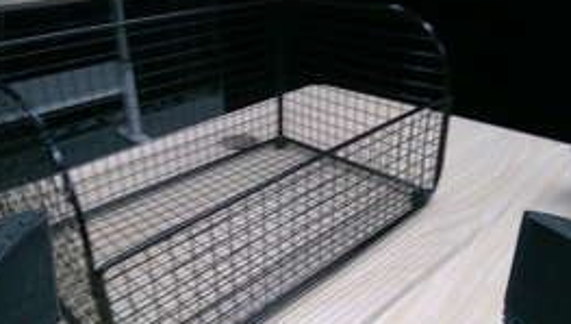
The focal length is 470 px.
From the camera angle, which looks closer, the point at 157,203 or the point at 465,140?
the point at 157,203

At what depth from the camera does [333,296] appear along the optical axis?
0.335m

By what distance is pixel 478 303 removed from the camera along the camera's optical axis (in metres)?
0.332

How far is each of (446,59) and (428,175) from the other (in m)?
0.139

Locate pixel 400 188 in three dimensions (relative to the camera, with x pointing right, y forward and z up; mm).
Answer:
(111, 473, -26)

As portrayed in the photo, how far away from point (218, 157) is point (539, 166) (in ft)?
1.129

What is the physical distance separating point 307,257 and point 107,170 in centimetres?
25.8

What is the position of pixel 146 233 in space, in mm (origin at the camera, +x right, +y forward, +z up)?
(-122, 402, -63)

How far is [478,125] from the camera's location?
24.81 inches

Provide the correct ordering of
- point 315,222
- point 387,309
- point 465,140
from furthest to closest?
point 465,140, point 315,222, point 387,309

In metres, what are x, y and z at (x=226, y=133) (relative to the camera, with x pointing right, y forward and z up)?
(-0.077, 0.613, 0.036)

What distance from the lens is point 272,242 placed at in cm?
38.8

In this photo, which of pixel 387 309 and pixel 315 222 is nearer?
pixel 387 309

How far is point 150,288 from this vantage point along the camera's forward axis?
33.7cm

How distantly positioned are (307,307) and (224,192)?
0.581ft

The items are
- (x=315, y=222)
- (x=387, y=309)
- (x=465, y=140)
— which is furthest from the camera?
(x=465, y=140)

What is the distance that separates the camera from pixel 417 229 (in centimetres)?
41.4

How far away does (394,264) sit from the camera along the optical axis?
37.0 centimetres

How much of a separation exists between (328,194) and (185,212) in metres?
0.139

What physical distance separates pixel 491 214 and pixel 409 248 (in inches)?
3.91

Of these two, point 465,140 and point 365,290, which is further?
point 465,140

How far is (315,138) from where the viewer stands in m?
0.600

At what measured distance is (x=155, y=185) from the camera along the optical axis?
47.5 cm
